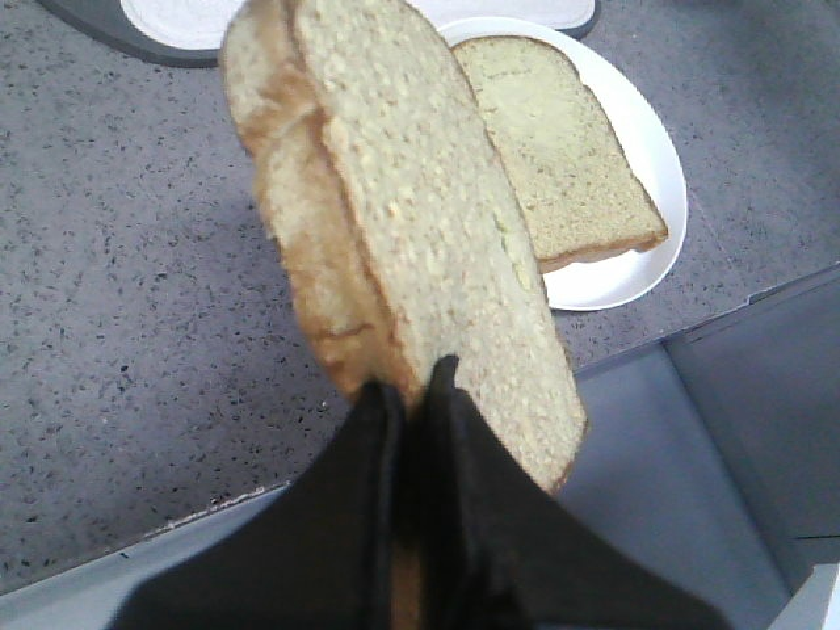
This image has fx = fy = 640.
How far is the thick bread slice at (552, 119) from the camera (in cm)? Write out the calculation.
Physical span ≈ 13.7 cm
Edges: (519, 36), (607, 256)
Span in the image = sqrt((607 - 519)^2 + (256 - 36)^2) = 237 px
Depth = focal length * physical span / span in the image = 640 * 13.7 / 237 = 37.0 cm
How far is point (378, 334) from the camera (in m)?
0.115
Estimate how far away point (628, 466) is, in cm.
121.2
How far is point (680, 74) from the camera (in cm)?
45.5
